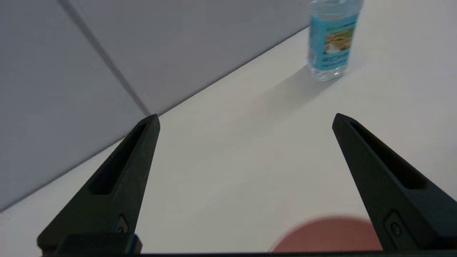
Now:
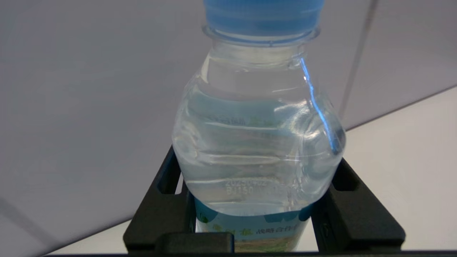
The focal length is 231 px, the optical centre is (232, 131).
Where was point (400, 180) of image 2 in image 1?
[370, 32]
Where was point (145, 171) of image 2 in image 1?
[199, 50]
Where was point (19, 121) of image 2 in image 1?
[133, 12]
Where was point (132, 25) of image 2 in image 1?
out of view
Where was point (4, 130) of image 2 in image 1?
[126, 19]
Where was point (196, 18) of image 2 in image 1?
out of view
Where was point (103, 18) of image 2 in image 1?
out of view
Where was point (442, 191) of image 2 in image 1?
[397, 31]
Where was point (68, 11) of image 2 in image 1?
out of view
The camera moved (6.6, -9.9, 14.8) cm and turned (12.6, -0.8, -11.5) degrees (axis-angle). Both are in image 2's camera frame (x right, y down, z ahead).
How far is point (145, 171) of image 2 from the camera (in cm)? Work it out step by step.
Same point in image 1: (199, 50)
Lens distortion: small
Corrected for the turn = (199, 50) rotated by (-12.6, 0.8, 11.5) degrees = (215, 99)
Shift in y = 99 - 171 = -72 px
Pixels from centre = 99 - 131 = -32 px
Depth = (focal length * move down - pixels from centre * move ahead) / shift = (231 * (-9.9) - (-32) * 14.8) / (-72) = (-2286.9 - (-473.6)) / (-72) = -1813.3 / (-72) = 25.2 cm
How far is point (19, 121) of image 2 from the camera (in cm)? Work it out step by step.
Same point in image 1: (133, 12)
Lens distortion: small
Corrected for the turn = (133, 12) rotated by (-12.6, 0.8, 11.5) degrees = (164, 56)
Shift in x = 164 - 19 = 145 px
Pixels from centre = 164 - 232 = -68 px
Depth = (focal length * move right - pixels from centre * move ahead) / shift = (231 * 6.6 - (-68) * 14.8) / 145 = (1524.6 - (-1006.4)) / 145 = 2531 / 145 = 17.5 cm
